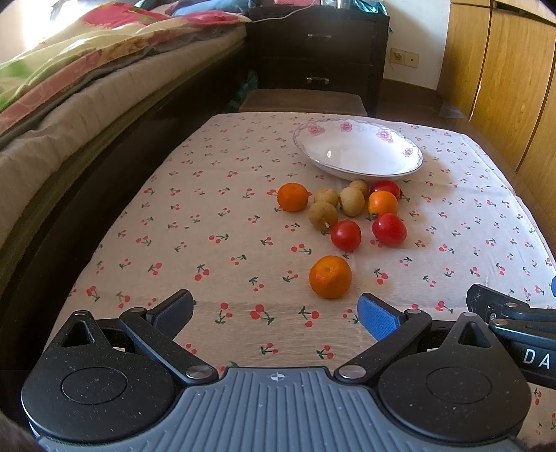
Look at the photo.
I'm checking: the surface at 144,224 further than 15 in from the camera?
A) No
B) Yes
A) No
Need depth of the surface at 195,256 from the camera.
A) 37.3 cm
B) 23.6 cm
B) 23.6 cm
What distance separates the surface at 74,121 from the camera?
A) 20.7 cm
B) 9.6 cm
A) 20.7 cm
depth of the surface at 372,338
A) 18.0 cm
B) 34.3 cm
A) 18.0 cm
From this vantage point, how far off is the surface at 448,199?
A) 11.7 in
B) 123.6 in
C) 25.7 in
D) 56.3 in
A) 11.7 in
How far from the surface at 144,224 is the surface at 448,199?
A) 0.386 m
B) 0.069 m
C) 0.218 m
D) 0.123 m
A) 0.386 m
